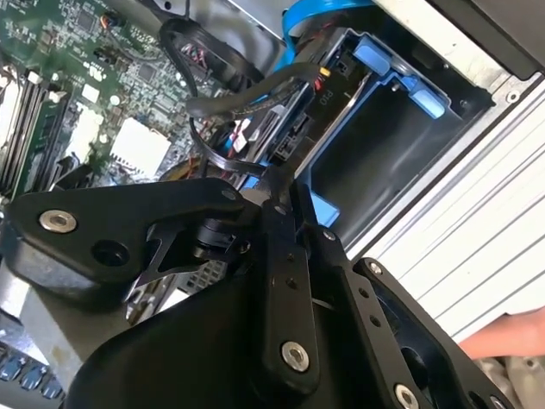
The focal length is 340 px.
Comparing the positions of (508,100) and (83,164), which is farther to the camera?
(83,164)

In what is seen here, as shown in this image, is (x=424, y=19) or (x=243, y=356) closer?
(x=243, y=356)

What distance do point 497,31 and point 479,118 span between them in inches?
1.32

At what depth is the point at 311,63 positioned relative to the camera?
0.152 meters

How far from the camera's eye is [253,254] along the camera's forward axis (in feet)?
0.331

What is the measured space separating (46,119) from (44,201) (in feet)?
0.913

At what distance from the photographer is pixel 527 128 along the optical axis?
0.972ft

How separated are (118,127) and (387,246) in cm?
29.7

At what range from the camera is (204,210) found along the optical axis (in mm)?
101

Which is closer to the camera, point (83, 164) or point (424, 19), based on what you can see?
point (424, 19)

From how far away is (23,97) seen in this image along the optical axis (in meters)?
0.301

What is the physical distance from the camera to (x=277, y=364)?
0.062 m

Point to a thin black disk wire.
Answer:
[217,159]

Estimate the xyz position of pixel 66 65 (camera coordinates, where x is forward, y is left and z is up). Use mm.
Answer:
(292, 178, 121)

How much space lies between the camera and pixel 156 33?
0.280m

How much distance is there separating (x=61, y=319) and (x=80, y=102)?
29.8 centimetres

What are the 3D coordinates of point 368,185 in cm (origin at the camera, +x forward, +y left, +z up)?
(21.2, -6.0, 1.2)

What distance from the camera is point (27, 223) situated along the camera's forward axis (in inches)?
2.64
